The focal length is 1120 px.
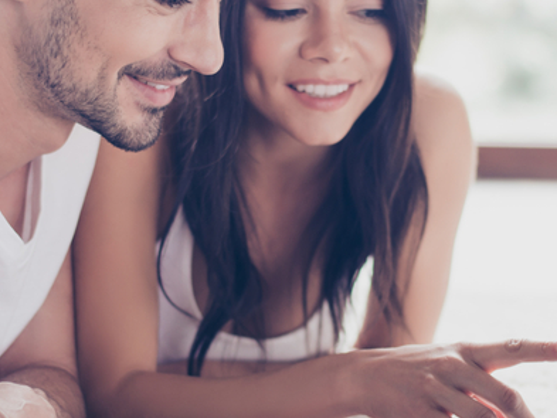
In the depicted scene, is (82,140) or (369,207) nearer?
(82,140)

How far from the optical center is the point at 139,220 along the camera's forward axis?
150 centimetres

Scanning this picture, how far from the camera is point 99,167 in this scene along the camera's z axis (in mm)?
1468

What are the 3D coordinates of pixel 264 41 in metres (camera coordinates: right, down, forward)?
(-0.02, -0.23, 1.52)

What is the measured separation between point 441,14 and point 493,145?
2781 millimetres

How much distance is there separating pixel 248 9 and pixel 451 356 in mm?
589

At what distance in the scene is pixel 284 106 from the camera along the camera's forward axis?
5.08 feet

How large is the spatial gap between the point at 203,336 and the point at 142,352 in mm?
165

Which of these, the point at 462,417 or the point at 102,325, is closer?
the point at 462,417

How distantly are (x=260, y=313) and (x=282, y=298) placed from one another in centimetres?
6

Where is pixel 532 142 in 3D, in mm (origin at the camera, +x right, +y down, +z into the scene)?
(979, -257, 4278)

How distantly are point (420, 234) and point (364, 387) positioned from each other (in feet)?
1.54

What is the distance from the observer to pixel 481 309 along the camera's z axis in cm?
228

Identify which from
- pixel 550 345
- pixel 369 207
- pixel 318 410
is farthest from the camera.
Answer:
pixel 369 207

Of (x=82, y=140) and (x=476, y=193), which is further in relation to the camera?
(x=476, y=193)

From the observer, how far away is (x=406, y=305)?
171 centimetres

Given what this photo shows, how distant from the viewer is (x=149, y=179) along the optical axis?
1.53 meters

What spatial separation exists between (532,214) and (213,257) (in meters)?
2.12

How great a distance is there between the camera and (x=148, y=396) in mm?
1409

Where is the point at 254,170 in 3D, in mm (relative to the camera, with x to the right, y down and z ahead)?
(-36, -58, 1695)

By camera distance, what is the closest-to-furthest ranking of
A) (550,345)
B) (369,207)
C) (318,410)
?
(550,345) < (318,410) < (369,207)

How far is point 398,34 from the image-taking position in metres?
1.56

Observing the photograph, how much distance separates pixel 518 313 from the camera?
2.24 meters
